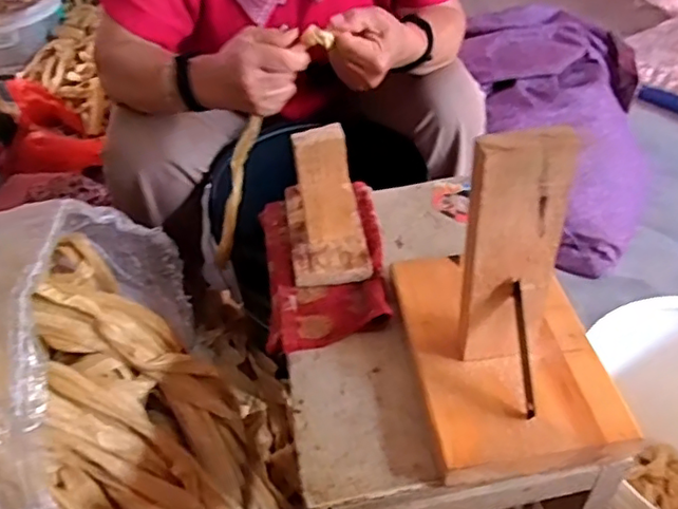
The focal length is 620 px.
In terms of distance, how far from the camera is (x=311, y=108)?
1.001m

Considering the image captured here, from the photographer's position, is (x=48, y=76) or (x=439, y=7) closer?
(x=439, y=7)

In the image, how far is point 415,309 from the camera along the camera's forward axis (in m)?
0.537

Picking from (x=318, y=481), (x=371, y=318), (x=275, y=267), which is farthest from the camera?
(x=275, y=267)

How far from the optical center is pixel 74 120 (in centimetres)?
157.8

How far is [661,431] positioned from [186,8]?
874mm

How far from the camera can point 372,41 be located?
2.139 ft

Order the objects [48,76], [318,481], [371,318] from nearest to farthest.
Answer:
[318,481], [371,318], [48,76]

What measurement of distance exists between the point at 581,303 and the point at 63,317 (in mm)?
977

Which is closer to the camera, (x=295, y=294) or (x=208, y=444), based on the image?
(x=295, y=294)

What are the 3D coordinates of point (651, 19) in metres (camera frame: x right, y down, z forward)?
(1.097, -0.826, 2.191)

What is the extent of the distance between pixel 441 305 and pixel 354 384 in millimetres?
103

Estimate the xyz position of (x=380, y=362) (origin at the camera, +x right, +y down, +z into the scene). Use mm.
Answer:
(35, 91, 523)

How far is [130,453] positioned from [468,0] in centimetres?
248.6

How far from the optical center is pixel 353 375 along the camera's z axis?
1.697 feet

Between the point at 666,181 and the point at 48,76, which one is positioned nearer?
the point at 666,181

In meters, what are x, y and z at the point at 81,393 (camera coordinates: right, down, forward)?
(-0.237, 0.128, 0.573)

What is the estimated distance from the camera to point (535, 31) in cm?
131.2

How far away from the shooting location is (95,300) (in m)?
0.614

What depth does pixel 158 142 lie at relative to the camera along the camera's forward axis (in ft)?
2.710

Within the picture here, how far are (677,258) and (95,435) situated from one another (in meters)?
1.115

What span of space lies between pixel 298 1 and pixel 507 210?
0.571 m

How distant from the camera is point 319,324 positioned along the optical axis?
550mm
